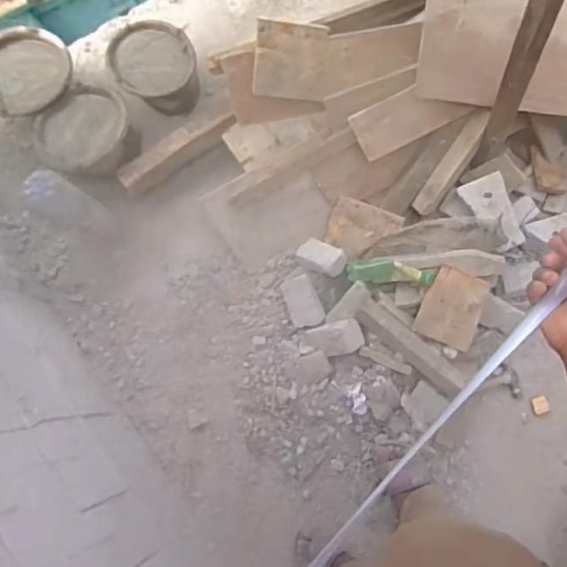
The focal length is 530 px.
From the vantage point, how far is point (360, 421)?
1358mm

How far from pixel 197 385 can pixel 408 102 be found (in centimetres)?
92.8

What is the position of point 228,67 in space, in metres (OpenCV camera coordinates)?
(-0.118, -0.515, 1.305)

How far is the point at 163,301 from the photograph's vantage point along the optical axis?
62.44 inches

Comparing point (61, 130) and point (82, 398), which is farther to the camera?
point (61, 130)

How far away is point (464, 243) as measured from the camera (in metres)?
1.34

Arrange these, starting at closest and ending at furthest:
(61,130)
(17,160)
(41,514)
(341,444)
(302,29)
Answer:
(41,514), (302,29), (341,444), (61,130), (17,160)

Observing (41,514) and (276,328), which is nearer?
(41,514)

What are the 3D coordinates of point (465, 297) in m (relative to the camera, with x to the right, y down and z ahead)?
(0.465, 0.036, 1.287)

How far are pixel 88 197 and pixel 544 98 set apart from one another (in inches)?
50.06

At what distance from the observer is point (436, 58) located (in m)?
1.19

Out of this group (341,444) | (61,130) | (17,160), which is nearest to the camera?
(341,444)

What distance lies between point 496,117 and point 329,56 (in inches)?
16.60

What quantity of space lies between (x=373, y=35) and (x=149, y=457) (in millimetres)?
1192

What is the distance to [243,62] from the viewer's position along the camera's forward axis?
50.98 inches

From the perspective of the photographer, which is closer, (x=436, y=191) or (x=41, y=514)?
(x=41, y=514)

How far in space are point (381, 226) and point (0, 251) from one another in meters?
0.99

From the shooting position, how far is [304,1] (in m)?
1.70

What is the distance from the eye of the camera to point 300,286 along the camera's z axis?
141.7 centimetres

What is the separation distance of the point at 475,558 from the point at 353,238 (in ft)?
3.21

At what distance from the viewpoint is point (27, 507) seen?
3.088 ft

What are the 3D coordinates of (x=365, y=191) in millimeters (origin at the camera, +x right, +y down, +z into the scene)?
(232, -254, 1440)

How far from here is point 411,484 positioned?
4.395ft
